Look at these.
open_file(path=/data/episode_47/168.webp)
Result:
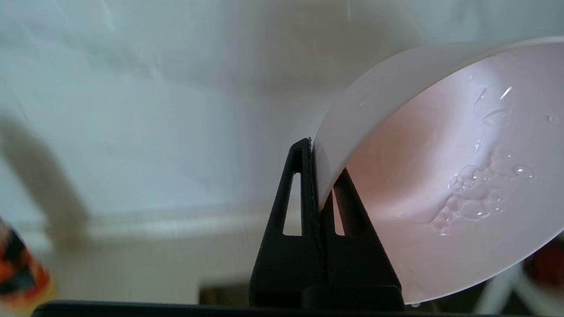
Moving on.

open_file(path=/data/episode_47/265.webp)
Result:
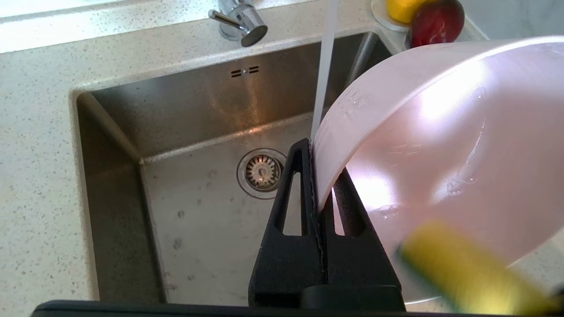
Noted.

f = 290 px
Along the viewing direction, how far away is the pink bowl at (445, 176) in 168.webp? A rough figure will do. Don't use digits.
Seventeen centimetres

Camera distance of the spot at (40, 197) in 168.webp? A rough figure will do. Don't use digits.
Forty centimetres

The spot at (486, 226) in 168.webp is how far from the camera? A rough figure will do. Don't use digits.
Fifteen centimetres

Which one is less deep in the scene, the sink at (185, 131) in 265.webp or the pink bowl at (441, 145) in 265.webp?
The pink bowl

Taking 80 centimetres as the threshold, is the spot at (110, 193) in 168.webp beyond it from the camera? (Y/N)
N

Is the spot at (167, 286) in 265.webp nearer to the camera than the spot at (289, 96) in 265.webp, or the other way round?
The spot at (167, 286) in 265.webp

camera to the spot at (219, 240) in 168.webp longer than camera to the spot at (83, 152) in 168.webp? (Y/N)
Y

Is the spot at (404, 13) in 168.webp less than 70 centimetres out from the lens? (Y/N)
Y

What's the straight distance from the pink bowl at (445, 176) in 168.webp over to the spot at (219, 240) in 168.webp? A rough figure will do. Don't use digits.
Forty-two centimetres

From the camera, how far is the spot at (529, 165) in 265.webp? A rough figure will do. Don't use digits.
Fourteen centimetres

